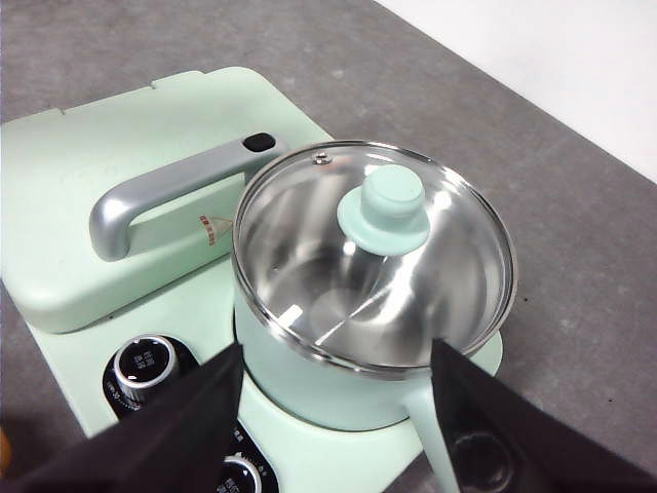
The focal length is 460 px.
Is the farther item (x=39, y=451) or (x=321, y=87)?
(x=321, y=87)

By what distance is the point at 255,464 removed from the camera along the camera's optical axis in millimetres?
254

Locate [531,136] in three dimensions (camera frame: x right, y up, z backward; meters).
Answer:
(0.254, 0.142, -0.607)

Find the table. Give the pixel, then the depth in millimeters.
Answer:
[575,236], 499 millimeters

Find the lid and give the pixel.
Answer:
[375, 252]

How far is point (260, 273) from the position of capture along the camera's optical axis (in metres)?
0.262

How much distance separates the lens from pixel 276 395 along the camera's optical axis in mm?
276

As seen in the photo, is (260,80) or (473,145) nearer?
(260,80)

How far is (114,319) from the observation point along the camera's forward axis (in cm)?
29.5

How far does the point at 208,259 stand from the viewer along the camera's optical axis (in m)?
0.326

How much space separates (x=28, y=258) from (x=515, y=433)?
294 mm

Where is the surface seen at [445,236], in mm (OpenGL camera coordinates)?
(68, 5, -288)

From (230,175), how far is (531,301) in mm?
300

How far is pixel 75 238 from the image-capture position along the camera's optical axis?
29.0cm

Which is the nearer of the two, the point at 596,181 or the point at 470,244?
the point at 470,244

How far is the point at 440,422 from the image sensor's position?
112 mm

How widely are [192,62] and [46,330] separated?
0.420 meters

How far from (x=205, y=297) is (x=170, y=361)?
0.061 m

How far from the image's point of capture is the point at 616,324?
1.422ft
